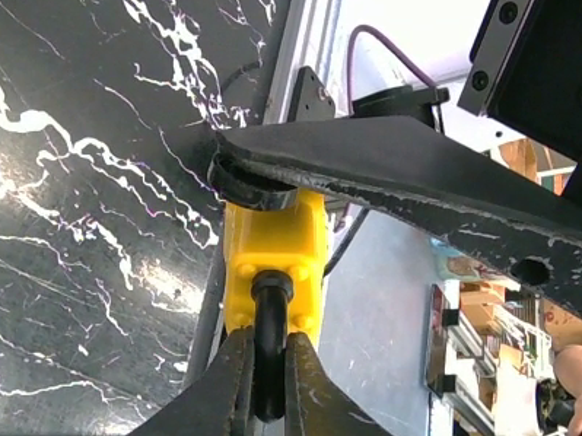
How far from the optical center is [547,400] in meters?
1.070

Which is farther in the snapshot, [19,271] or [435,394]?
[435,394]

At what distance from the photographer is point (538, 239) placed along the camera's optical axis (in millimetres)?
136

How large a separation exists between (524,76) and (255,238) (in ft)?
0.323

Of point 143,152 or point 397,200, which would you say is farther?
point 143,152

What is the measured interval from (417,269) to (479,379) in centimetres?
34.5

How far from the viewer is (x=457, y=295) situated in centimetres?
98.9

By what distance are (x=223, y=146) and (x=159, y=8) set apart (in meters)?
0.343

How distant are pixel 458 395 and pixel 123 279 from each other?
2.200 feet

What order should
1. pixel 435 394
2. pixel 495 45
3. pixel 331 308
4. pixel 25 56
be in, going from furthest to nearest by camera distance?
pixel 435 394, pixel 331 308, pixel 25 56, pixel 495 45

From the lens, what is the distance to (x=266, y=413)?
12.3 cm

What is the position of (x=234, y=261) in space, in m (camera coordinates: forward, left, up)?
(0.141, 0.014, -0.011)

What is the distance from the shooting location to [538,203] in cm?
14.1

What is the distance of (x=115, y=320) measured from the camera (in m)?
0.357

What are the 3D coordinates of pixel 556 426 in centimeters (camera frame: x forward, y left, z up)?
(104.0, -49.7, -39.0)

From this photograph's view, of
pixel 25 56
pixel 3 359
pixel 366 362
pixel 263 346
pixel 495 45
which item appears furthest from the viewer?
pixel 366 362

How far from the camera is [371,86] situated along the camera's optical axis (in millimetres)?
788

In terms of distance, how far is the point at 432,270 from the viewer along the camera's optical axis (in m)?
0.906

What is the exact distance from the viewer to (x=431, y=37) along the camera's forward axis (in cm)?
84.2

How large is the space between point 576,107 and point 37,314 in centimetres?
27.9

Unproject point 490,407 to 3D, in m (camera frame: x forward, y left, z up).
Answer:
(1.076, -0.385, -0.366)

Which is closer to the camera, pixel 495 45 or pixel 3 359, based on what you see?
pixel 495 45

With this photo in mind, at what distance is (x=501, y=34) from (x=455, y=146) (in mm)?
38
